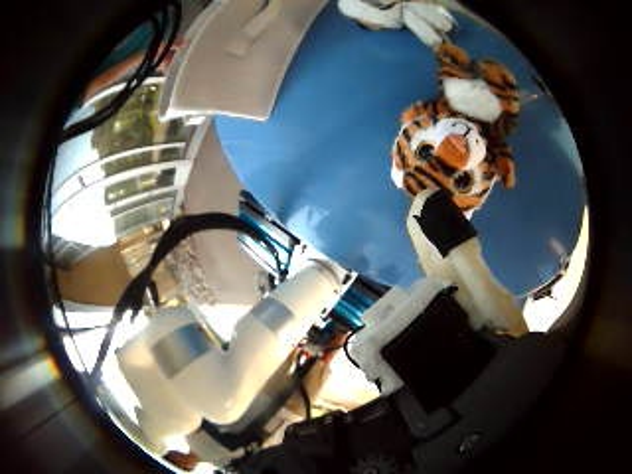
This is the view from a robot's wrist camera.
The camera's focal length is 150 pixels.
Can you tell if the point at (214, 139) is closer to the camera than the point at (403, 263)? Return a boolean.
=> false
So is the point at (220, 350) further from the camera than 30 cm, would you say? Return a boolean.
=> false
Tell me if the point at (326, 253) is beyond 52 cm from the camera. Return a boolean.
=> false
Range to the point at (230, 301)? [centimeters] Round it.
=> around 309 cm
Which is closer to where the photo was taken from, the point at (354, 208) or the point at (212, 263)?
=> the point at (354, 208)
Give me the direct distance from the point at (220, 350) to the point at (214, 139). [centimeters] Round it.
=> around 246 cm
